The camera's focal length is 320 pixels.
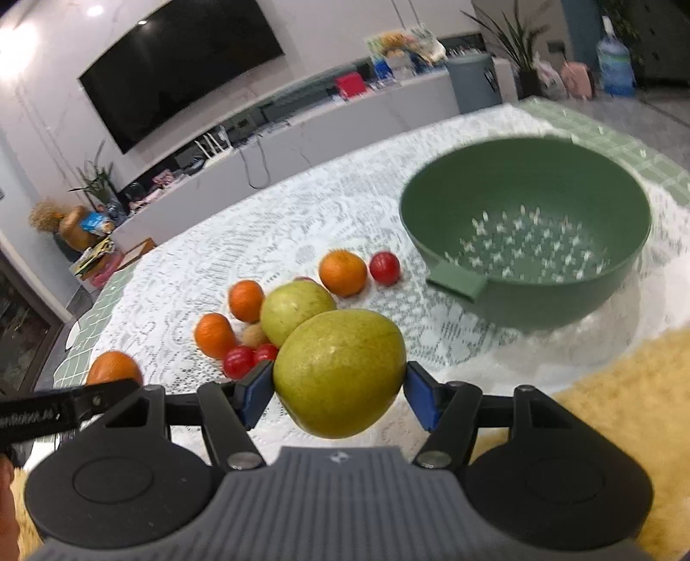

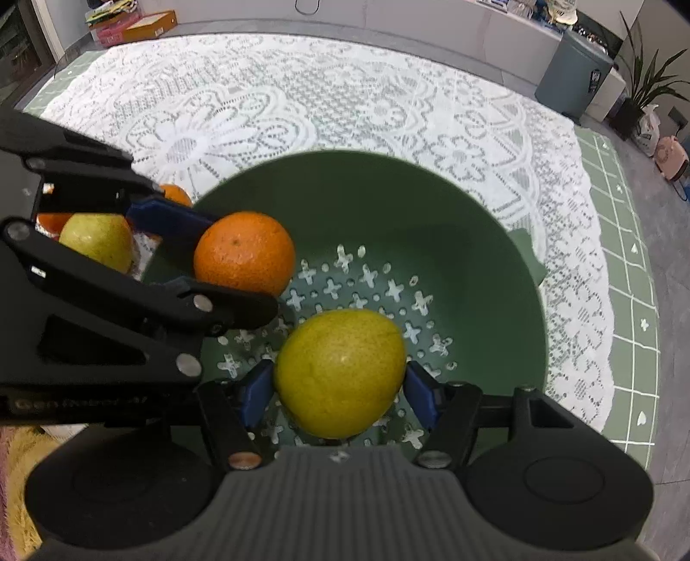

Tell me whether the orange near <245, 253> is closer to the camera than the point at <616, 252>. Yes.
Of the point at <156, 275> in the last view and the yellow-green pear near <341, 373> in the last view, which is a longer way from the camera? Farther: the point at <156, 275> in the last view
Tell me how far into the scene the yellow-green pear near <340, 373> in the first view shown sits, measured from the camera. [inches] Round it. The camera is 5 inches from the yellow-green pear near <340, 373> in the first view shown.
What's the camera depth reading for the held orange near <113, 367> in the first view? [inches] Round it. It's roughly 7 inches from the lens.
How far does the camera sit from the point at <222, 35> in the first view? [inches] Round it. Roughly 51 inches from the viewpoint.
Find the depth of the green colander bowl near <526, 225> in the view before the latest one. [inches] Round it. 11 inches, roughly.
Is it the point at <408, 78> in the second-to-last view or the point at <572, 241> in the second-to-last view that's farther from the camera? I think the point at <408, 78> in the second-to-last view.
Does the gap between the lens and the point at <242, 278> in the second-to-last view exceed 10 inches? Yes.
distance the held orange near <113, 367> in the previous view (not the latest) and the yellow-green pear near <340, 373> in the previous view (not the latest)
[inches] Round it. Best guess: 6 inches.
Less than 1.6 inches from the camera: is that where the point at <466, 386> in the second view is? No.
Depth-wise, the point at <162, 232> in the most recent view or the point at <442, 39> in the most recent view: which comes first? The point at <162, 232> in the most recent view, I think.
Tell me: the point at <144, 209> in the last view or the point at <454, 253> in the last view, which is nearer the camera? The point at <144, 209> in the last view is nearer.
